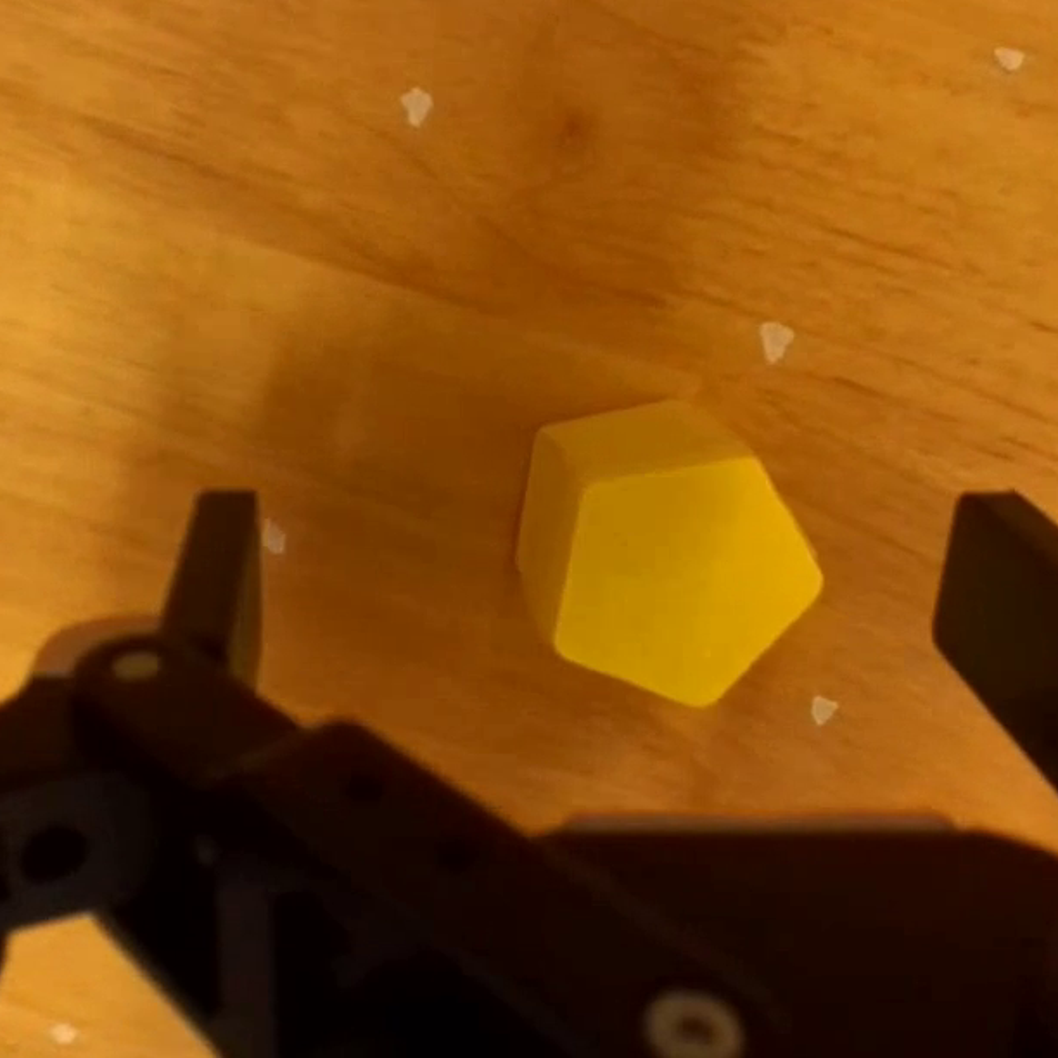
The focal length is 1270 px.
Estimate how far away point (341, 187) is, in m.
0.215
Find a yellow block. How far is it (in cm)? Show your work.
Position in the image: (690, 574)
Edge pixels: (536, 436), (760, 656)
Apparent span = sqrt((760 - 536)**2 + (656 - 436)**2) = 314 px
Actual span ~ 5.1 cm
Distance from the camera = focal length * actual span / apparent span = 1270 * 5.1 / 314 = 20.6 cm
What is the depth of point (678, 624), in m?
0.192
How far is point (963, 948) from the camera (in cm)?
8.4
